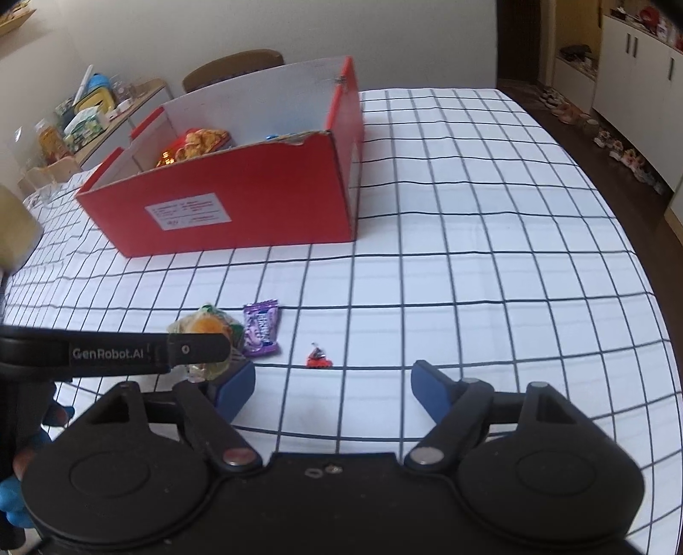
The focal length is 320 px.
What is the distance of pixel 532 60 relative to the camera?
1.87 meters

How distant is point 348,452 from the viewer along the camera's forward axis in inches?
6.97

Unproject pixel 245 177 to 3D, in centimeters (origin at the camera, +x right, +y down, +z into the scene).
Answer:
(-6.6, -8.3, 21.7)

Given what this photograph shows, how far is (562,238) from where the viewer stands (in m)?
0.23

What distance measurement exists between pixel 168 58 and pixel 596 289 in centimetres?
142.0

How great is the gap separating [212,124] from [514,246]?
1.355 feet

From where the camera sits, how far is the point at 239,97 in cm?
35.4

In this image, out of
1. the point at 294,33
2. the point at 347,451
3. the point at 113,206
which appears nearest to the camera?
the point at 347,451

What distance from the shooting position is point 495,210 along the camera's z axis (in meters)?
0.26

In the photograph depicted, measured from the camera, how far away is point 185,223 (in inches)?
10.46

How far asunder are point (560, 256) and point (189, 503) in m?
0.29

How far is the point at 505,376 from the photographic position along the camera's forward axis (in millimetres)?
182

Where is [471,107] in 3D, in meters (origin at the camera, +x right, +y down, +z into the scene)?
(0.207, -0.277, 0.390)

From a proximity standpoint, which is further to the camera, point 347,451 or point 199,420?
point 347,451

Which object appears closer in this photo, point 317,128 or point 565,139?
point 317,128

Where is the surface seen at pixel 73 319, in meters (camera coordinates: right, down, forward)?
(-0.322, 0.035, 0.293)

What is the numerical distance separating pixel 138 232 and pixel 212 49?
3.464 ft

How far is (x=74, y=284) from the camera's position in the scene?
332 millimetres

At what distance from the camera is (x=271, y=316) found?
23.4cm

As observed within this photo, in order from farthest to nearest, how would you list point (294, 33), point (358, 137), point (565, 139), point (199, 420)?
point (565, 139) → point (294, 33) → point (358, 137) → point (199, 420)

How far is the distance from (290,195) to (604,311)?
0.878 feet

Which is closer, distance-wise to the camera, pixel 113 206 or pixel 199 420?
pixel 199 420

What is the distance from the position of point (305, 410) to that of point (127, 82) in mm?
1468
